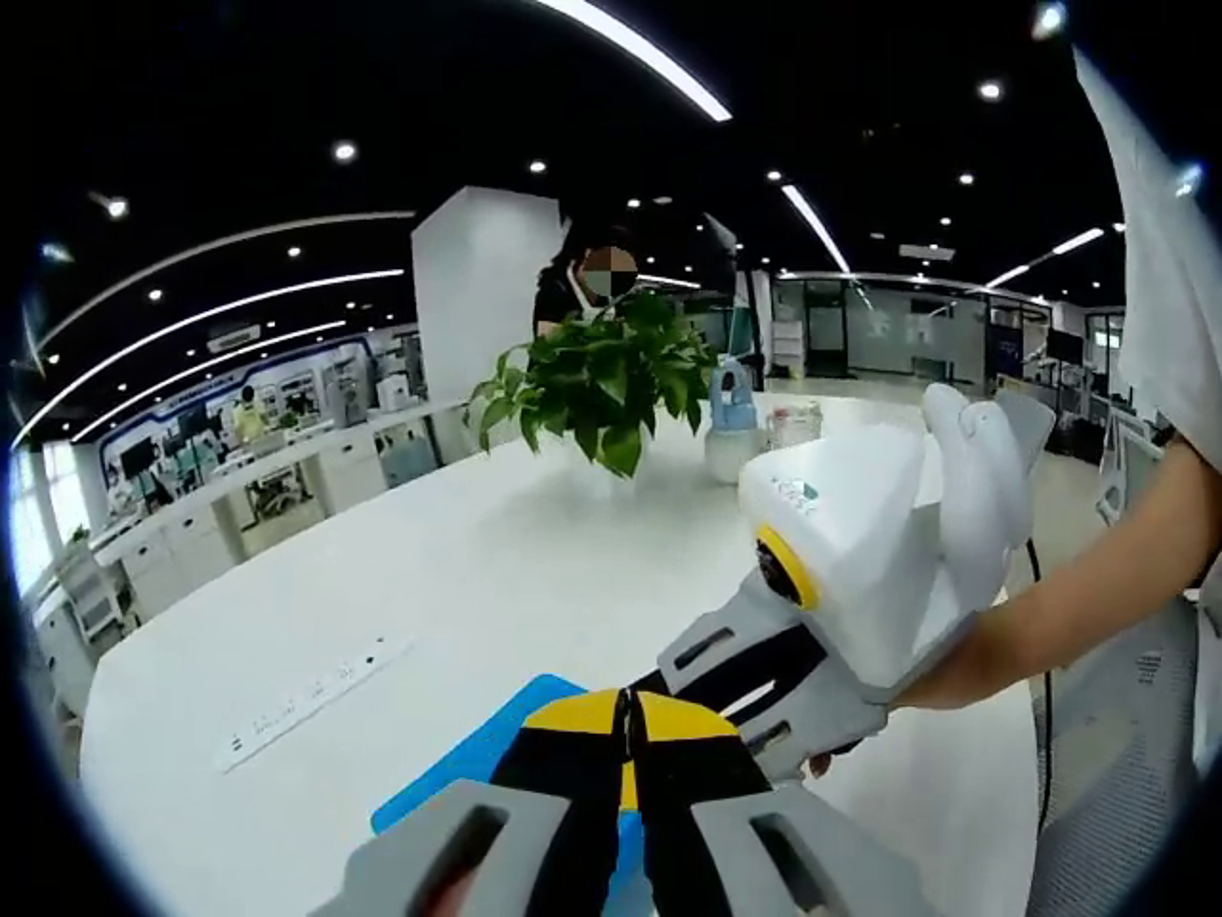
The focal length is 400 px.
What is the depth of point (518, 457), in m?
0.985
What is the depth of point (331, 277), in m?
3.130
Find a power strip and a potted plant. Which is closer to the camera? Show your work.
Power strip: at (329, 686), depth ≈ 29.1 cm
Potted plant: at (596, 381), depth ≈ 50.5 cm
Comparison: 29.1 < 50.5
Closer: power strip
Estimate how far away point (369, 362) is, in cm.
408.3
